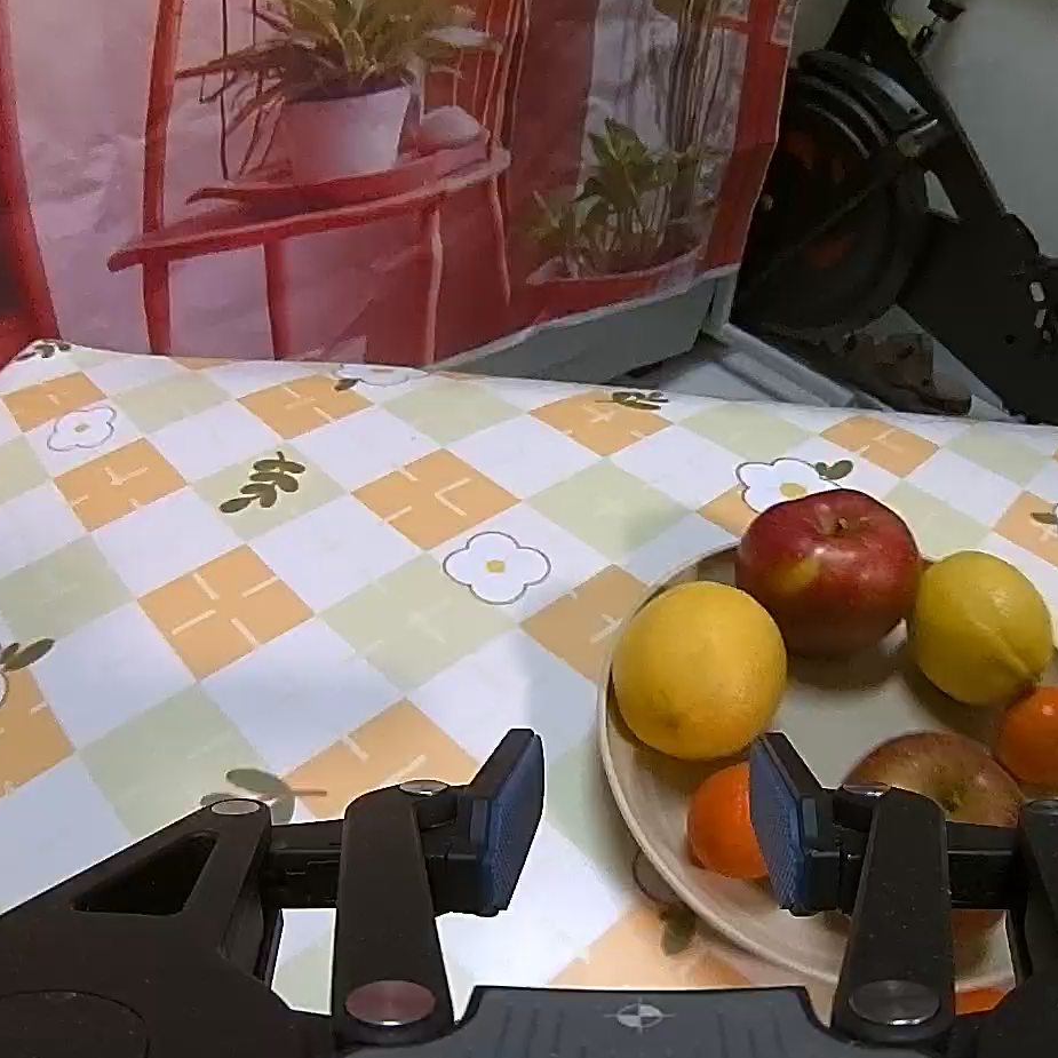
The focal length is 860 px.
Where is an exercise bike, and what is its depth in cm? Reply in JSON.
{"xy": [845, 237], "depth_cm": 128.1}
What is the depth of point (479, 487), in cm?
38.8
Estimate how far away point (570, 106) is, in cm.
90.3
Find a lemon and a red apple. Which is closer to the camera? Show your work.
Lemon: pixel (700, 661), depth: about 26.1 cm
Red apple: pixel (833, 563), depth: about 29.5 cm
Compare the depths: 26.1 < 29.5
Answer: lemon
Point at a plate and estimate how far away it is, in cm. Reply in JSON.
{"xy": [840, 707], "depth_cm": 31.3}
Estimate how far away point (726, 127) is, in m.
1.105
